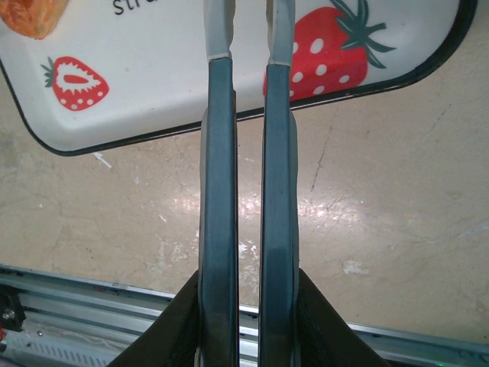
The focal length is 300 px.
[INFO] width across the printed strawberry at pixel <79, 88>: 5.6 centimeters
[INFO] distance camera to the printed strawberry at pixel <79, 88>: 26.4 centimeters
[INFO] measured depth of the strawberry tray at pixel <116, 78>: 25.1 centimeters
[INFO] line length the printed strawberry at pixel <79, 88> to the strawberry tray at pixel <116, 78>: 4.1 centimeters
